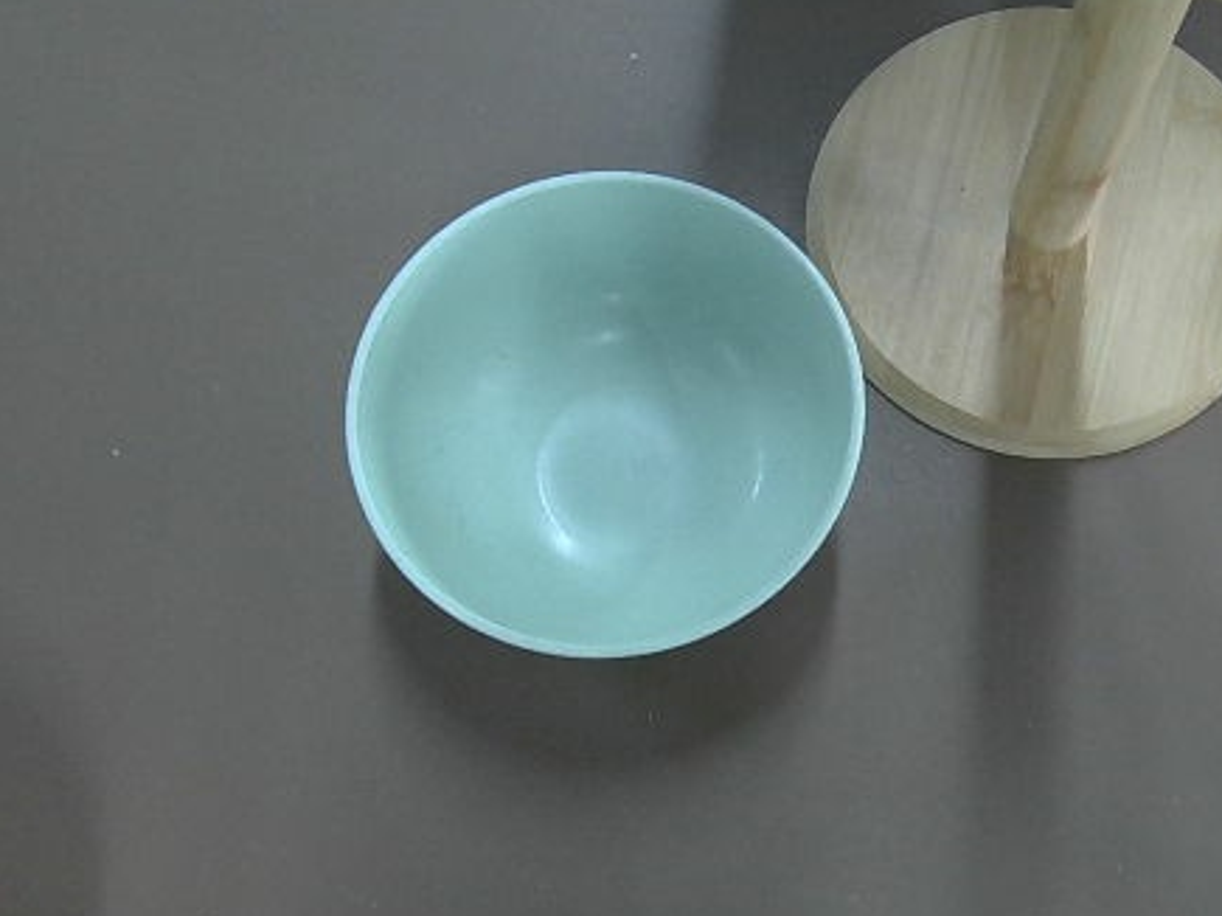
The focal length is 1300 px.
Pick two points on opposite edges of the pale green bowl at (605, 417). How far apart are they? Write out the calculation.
Real size ≈ 13.5 cm
Edges: (344, 415), (866, 415)
Size in the image = 866 − 344 = 522 px
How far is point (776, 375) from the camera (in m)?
0.366
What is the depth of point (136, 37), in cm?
42.4
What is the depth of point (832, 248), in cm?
39.9
